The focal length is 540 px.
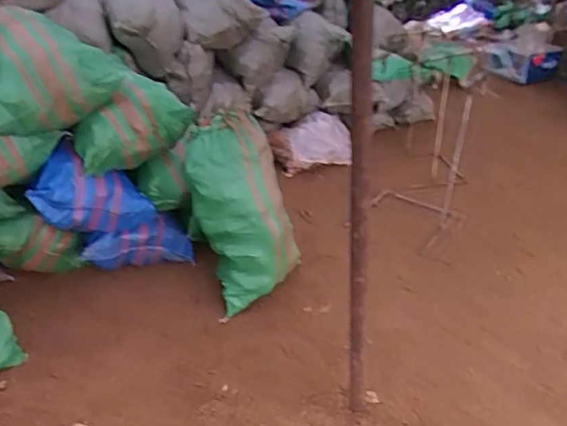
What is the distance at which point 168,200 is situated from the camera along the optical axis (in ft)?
6.841

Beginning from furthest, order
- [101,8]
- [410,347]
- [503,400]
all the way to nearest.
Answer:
[101,8] → [410,347] → [503,400]

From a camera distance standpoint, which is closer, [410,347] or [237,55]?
[410,347]

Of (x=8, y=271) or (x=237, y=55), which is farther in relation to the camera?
(x=237, y=55)

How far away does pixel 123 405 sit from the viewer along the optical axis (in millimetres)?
1646

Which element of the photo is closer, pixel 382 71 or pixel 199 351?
pixel 199 351

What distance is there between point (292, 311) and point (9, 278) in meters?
1.057

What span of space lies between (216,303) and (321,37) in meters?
1.445

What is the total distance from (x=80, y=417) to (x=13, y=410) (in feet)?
0.652

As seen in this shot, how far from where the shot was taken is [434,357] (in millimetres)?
1852

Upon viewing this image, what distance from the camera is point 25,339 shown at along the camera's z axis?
181.3 cm

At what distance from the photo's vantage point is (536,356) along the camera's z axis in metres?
1.829

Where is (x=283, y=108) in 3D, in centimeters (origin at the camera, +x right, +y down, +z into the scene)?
(0.0, -56.6, 292.7)

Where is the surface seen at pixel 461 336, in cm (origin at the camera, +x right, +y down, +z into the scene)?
(64.0, 44.2, 194.3)

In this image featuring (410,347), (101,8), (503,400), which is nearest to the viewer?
(503,400)

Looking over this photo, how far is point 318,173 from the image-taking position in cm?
290.3

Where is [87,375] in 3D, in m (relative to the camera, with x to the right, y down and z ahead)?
(-0.635, 0.527, 1.747)

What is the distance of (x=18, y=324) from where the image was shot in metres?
1.836

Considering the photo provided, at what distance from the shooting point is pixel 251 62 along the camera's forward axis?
2810 millimetres

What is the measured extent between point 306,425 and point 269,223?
629mm

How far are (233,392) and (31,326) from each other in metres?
0.749

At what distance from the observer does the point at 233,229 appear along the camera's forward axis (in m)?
1.836

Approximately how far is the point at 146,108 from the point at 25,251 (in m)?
0.723
